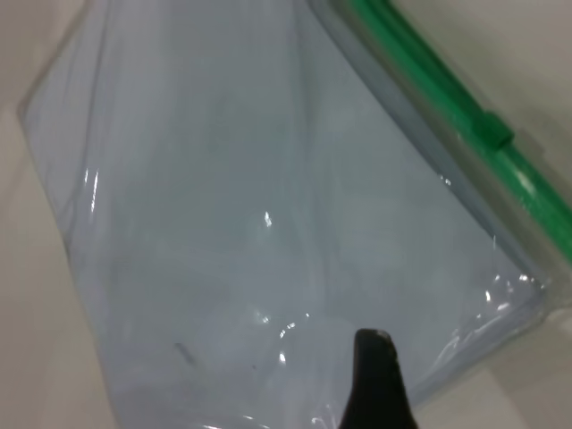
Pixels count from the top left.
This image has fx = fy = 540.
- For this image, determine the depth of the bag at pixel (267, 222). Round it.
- 9 inches
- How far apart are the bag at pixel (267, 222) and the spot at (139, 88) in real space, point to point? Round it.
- 5 inches
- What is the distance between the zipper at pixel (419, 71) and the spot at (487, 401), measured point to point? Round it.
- 5 inches
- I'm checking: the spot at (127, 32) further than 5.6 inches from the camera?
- yes
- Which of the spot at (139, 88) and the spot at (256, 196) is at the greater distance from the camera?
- the spot at (139, 88)
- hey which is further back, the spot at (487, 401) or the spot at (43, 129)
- the spot at (43, 129)
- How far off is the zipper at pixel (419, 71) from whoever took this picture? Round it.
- 8 inches
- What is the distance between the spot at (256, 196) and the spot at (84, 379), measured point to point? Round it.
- 6 inches
